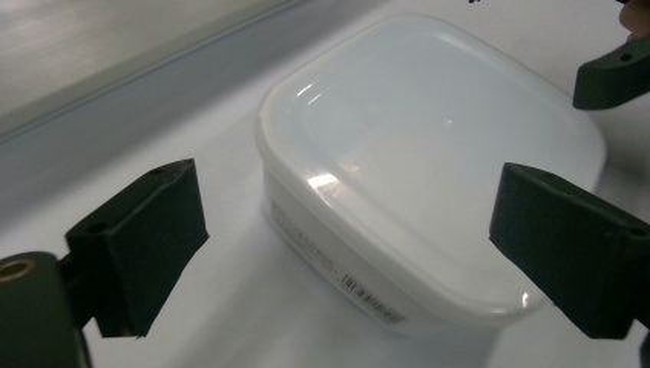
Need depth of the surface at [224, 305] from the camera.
0.140 meters

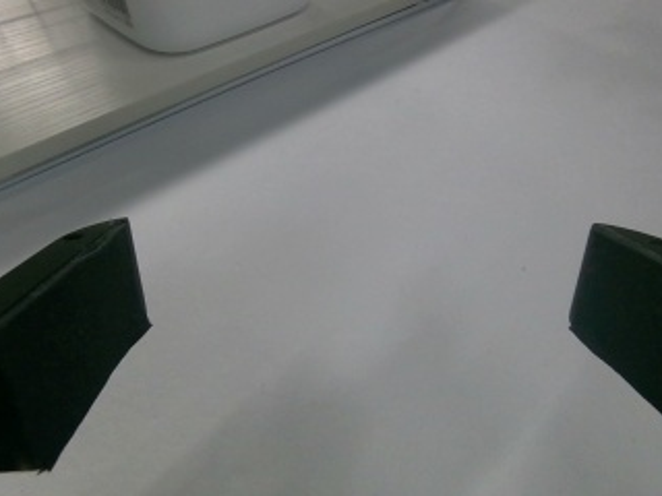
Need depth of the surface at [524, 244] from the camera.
0.184 meters

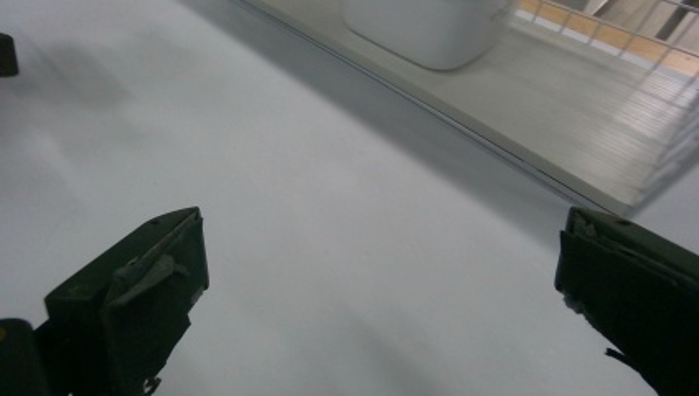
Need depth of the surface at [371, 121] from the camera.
0.254 meters

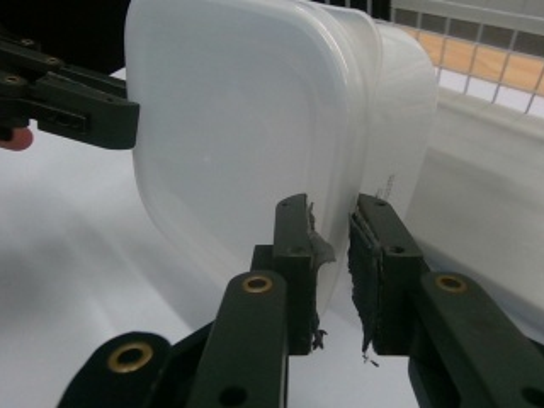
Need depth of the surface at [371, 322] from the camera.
0.080 meters

